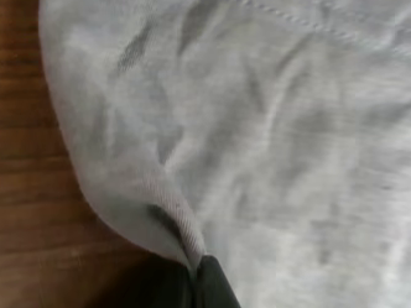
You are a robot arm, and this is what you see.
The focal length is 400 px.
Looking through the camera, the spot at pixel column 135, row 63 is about 95 millimetres away.
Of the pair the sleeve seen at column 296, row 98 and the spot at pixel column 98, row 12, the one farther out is the sleeve seen at column 296, row 98.
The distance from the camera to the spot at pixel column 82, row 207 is 101 millimetres.
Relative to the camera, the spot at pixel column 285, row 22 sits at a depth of 104 millimetres.
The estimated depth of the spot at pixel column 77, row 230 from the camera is 102 millimetres.
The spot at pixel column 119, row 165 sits 98 millimetres from the camera.
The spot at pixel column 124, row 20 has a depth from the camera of 92 millimetres.
